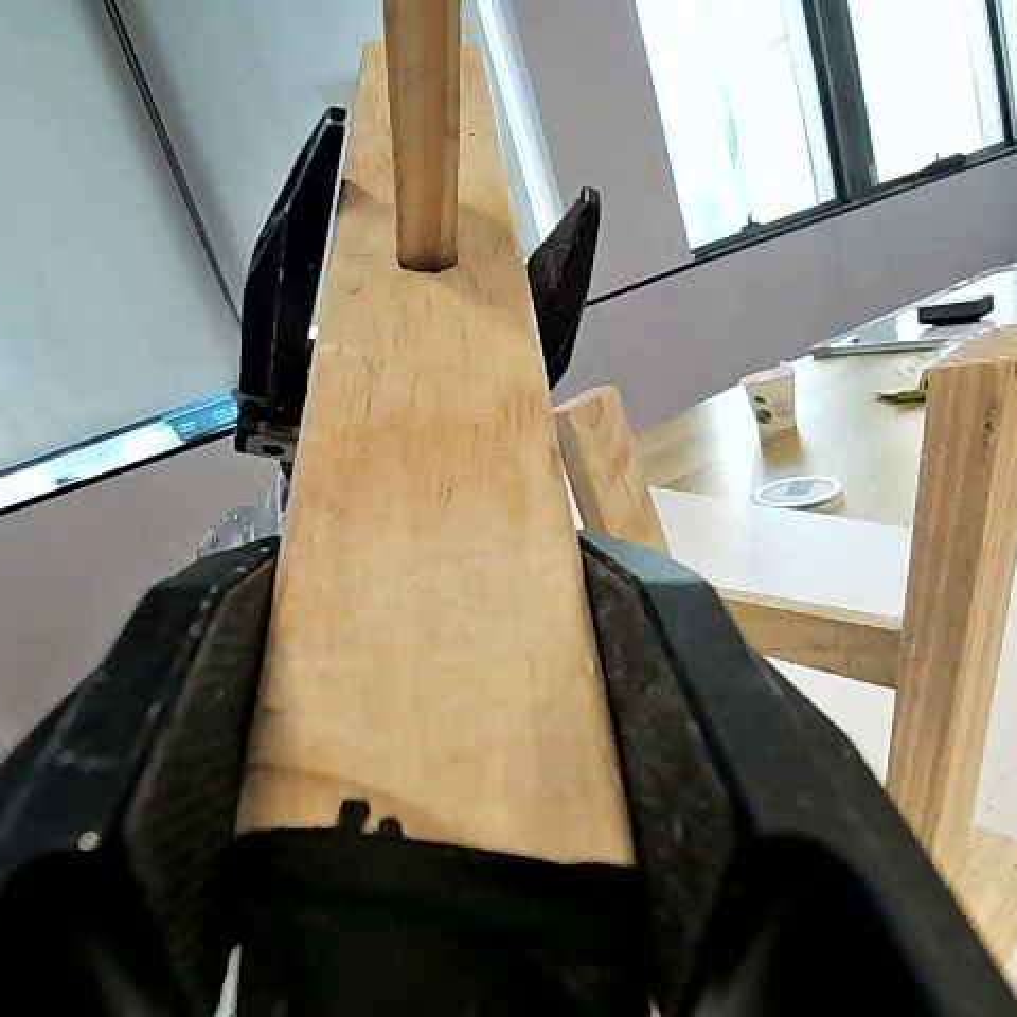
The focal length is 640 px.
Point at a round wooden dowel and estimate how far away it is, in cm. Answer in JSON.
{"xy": [424, 104], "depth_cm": 10.3}
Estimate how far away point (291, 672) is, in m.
0.08
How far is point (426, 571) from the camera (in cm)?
8.7
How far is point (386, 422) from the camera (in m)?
0.10
